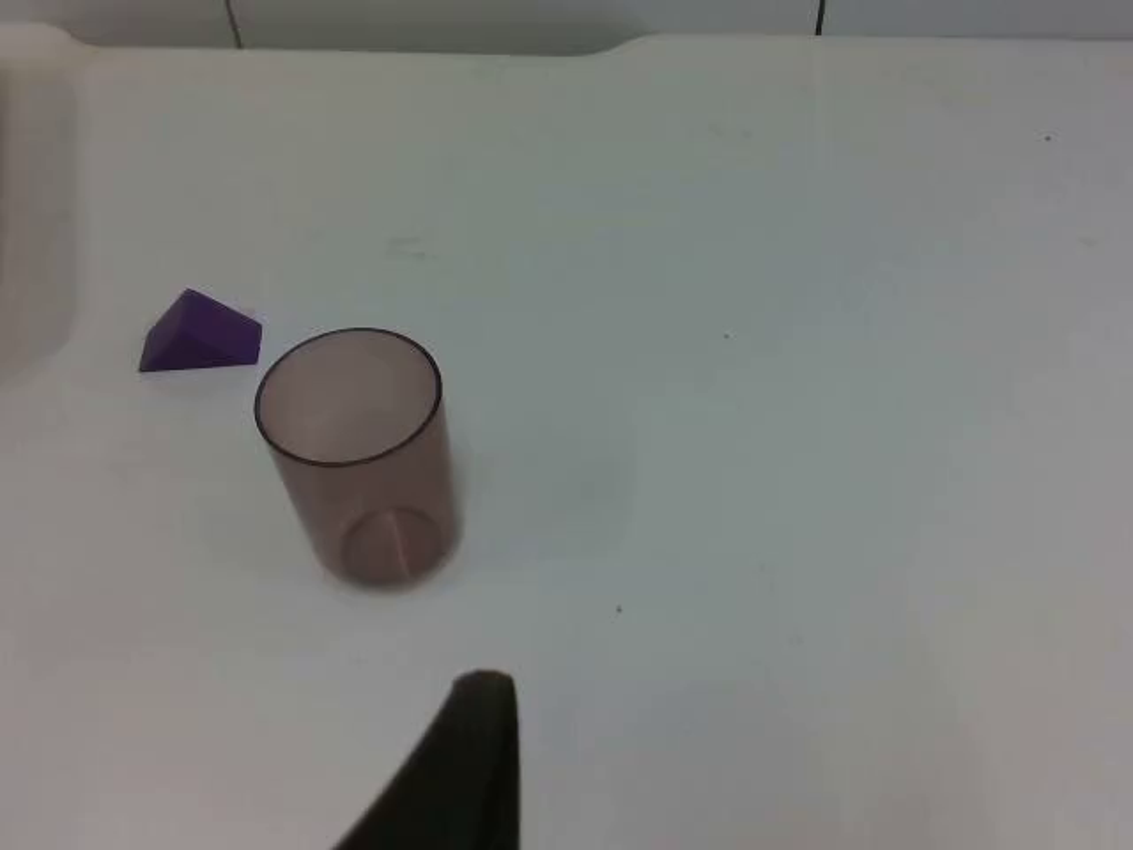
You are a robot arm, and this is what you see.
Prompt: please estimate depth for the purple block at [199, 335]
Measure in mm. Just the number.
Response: 530

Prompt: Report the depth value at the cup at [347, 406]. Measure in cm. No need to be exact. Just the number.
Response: 44

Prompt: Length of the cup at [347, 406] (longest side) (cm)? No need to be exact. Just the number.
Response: 10

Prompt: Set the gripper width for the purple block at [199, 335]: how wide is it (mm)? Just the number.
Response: 38

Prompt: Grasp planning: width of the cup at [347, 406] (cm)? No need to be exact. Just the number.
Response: 6

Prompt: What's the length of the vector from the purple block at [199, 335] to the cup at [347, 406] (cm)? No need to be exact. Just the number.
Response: 13

